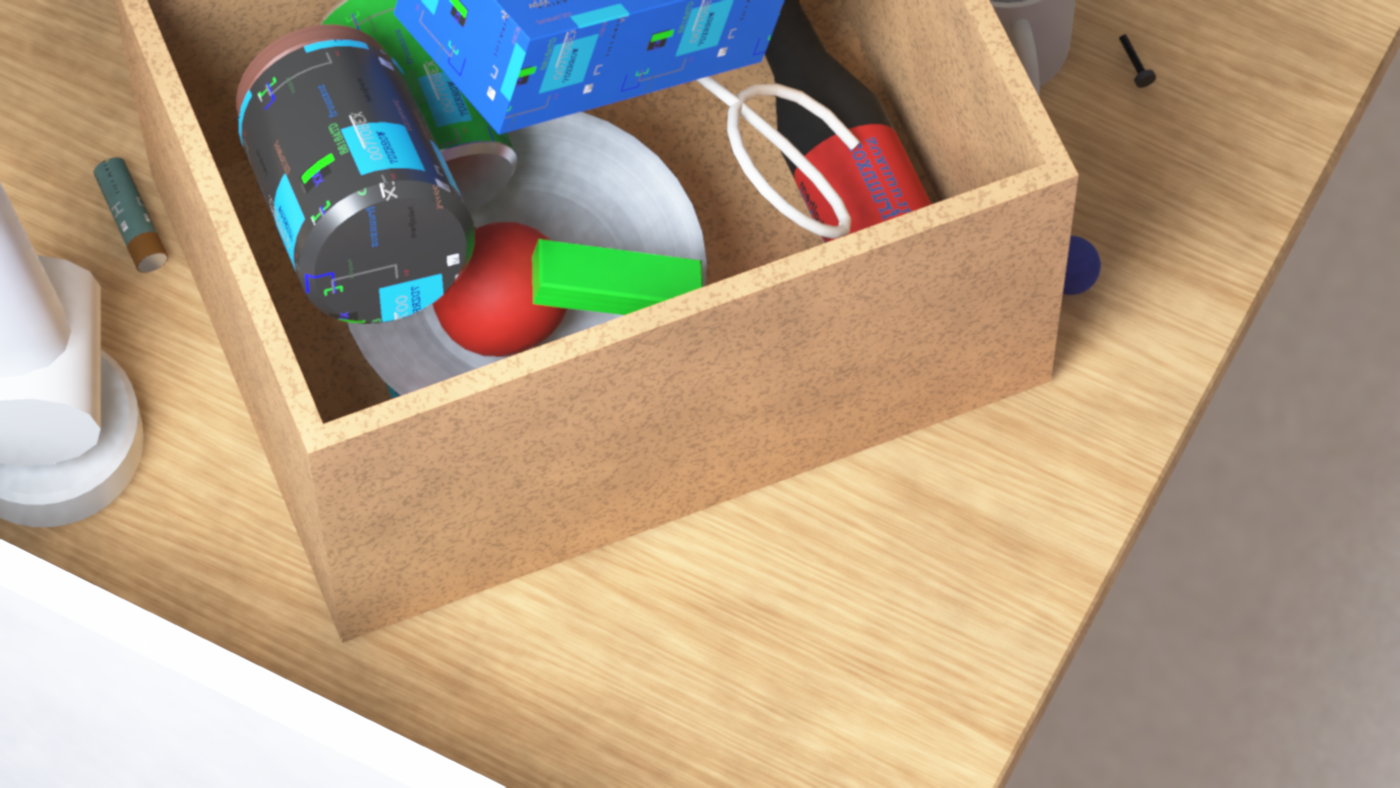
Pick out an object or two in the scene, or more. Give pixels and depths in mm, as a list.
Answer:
- block [608,277]: 2346 mm
- bolt [1142,73]: 2555 mm

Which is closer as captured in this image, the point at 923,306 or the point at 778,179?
the point at 923,306

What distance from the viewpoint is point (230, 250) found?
7.437 ft

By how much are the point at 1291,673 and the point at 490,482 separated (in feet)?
3.49

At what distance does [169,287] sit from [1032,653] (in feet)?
1.66

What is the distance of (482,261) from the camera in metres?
2.36

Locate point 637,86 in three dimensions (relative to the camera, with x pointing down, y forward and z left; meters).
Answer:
(-0.153, 2.334, 0.031)

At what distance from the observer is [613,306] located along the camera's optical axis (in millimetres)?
2349

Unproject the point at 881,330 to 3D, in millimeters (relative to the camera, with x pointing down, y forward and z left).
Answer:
(-32, 2346, -91)

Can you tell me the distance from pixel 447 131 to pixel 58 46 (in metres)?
0.32

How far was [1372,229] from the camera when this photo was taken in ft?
11.15

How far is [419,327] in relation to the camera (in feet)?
7.93

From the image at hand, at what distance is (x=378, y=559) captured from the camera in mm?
2345

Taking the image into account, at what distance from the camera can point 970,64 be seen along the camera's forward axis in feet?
7.74

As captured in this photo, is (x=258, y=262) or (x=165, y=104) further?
(x=258, y=262)

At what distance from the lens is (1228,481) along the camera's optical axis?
10.847ft

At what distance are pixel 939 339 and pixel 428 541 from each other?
0.917 feet
